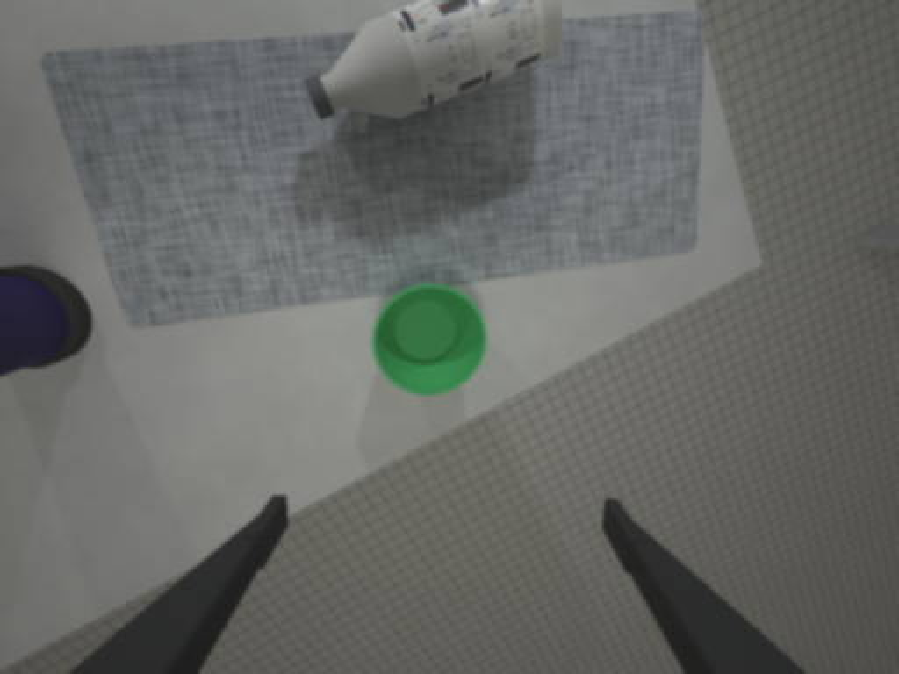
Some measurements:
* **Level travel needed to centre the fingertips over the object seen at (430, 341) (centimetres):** 2.3 cm
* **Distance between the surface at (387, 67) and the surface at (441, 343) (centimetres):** 24.4 cm
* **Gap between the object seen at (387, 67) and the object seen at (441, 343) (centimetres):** 14.0 cm
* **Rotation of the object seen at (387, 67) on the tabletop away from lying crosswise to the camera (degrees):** 22 degrees
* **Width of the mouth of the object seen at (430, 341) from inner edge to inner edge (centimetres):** 9.9 cm
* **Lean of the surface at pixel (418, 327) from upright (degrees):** 90 degrees
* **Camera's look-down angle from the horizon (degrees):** 73 degrees
